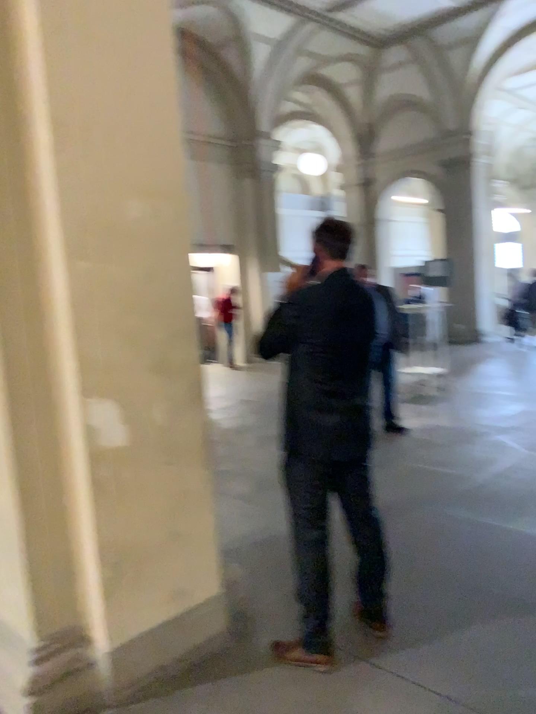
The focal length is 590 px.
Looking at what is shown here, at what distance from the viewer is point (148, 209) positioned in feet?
7.58

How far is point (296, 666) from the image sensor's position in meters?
2.37

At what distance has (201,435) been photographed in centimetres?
254

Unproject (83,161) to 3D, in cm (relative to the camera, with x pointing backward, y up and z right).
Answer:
(-212, 69, -66)

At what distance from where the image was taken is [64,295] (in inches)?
82.4

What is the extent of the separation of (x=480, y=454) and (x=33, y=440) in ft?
12.6

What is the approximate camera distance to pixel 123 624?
227 centimetres

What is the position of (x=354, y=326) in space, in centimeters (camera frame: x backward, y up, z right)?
(-231, 11, 33)

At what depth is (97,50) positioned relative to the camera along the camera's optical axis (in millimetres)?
2148

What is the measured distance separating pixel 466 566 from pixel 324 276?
5.99ft

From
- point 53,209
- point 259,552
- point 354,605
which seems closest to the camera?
point 53,209

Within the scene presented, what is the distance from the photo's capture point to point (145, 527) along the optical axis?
2332 millimetres

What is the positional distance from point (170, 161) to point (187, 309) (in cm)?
59

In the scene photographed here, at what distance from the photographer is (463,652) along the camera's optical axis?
240 centimetres

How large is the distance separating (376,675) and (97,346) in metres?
1.64

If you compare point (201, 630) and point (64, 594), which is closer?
point (64, 594)

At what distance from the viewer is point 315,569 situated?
2.34 metres

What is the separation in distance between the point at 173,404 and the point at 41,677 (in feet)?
3.59

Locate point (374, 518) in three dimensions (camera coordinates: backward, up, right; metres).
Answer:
(-2.55, -0.70, 0.45)

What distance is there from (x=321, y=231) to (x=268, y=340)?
1.54 ft

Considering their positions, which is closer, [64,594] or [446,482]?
[64,594]

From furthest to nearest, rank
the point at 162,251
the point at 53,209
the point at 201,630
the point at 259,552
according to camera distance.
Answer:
1. the point at 259,552
2. the point at 201,630
3. the point at 162,251
4. the point at 53,209
